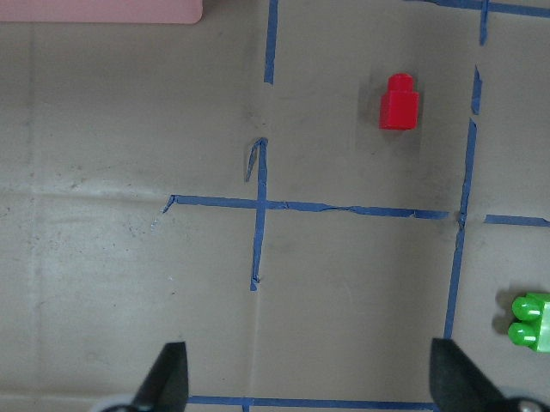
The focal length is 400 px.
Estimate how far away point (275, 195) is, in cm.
45.5
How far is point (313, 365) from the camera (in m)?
0.481
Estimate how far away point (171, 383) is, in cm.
12.5
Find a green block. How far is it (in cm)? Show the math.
Location: (529, 332)
Edges: (528, 293), (528, 347)
Size in the image = 347 - 293 = 54 px
Physical size ≈ 6.3 cm
Distance from the camera = focal length × physical size / size in the image = 400 × 6.3 / 54 = 46.7 cm
